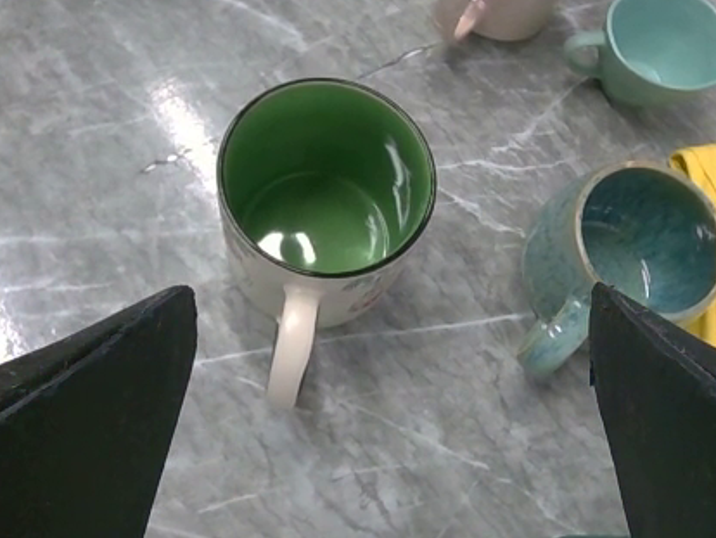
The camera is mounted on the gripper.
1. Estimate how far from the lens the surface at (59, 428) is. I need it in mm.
The depth is 98 millimeters.
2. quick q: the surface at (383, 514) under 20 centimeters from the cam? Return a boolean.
false
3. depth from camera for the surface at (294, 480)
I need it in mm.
Its depth is about 380 millimeters.
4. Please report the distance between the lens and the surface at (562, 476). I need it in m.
The surface at (562, 476) sits about 0.397 meters away.
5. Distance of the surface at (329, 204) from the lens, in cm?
About 41.6 centimeters.
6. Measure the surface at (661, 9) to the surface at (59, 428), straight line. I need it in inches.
Around 18.9 inches.
